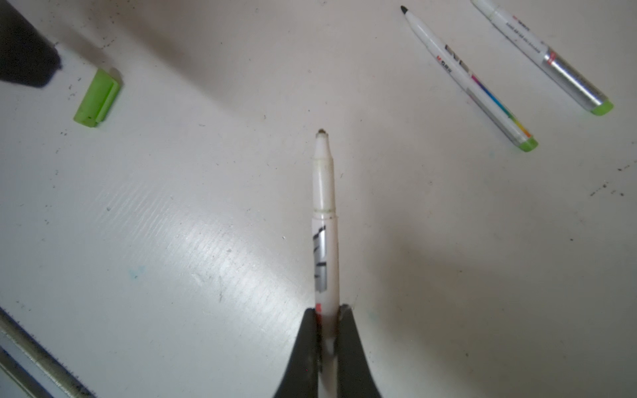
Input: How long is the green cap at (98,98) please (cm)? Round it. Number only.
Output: 4
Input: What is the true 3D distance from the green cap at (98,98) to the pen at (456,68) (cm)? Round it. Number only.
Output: 27
